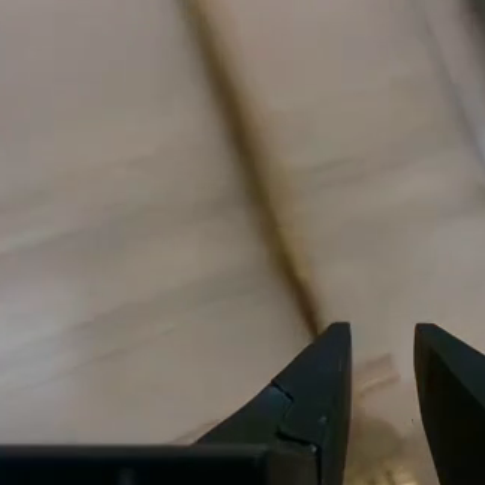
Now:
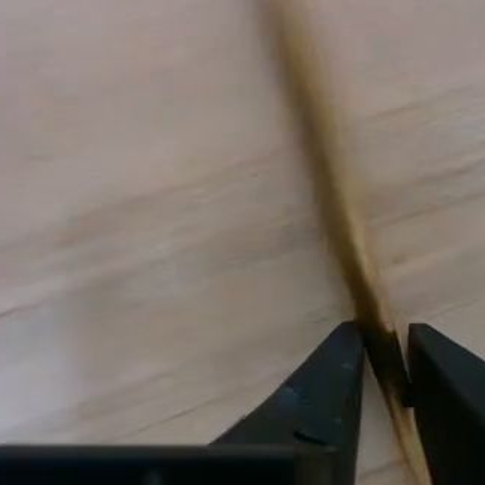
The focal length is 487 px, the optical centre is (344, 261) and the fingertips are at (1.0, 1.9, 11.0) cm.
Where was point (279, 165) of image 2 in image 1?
[205, 147]
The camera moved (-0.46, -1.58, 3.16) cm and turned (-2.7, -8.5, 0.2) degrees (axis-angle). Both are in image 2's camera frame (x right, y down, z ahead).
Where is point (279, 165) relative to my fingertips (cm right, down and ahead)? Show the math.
In image 1: (205, 147)
Lens distortion: small
With the camera's turn undone = (205, 147) rotated by (2.7, 8.5, -0.2) degrees = (279, 127)
Shift in y = 127 - 165 = -38 px
Pixels from centre = 127 - 261 = -134 px
Depth = (focal length * move down - pixels from centre * move ahead) / shift = (487 * (-1.58) - (-134) * 3.16) / (-38) = (-769.46 - (-423.44)) / (-38) = -346.02 / (-38) = 9.1 cm
Right of the camera = (x - centre x) * depth / focal length = (279 - 344) * 9.1 / 487 = -1.2 cm
Down from the camera = (y - centre y) * depth / focal length = (165 - 261) * 9.1 / 487 = -1.8 cm
From the fingertips = (right, down, depth) - fingertips = (-1.2, -1.8, 9.1) - (1.0, 1.9, 11.0) = (-2.2, -3.7, -1.9) cm
Between the fingers? no
